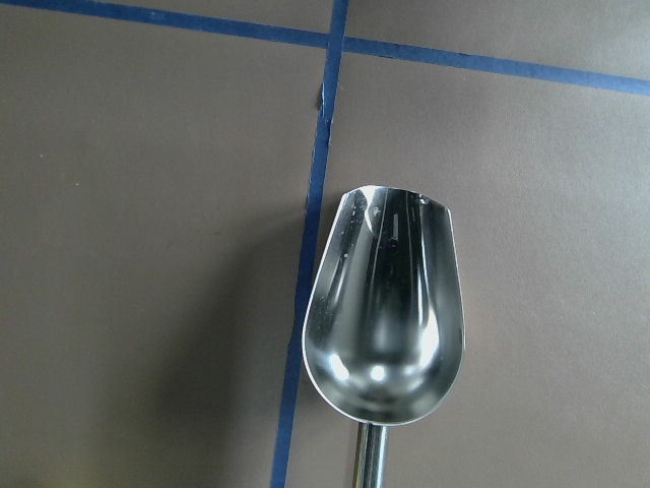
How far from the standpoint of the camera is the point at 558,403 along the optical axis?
12.87 inches

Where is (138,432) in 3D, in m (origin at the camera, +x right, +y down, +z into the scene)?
(-0.126, 0.128, 0.315)

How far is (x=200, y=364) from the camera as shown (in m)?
0.32

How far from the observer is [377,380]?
292 mm

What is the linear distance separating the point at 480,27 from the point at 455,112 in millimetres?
60

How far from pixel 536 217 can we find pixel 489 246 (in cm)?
3.9

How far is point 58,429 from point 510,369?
1.014 ft

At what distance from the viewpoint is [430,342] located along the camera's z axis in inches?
11.65

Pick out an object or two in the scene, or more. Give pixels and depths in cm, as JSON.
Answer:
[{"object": "metal scoop", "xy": [386, 324], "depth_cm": 29.5}]

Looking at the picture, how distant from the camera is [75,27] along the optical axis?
30.9 cm

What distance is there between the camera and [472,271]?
0.32 m

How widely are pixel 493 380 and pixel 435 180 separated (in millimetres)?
144

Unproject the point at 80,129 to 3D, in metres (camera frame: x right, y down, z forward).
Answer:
(-0.162, -0.075, 0.310)

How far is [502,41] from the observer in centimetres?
32.0

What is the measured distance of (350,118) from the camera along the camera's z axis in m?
0.32
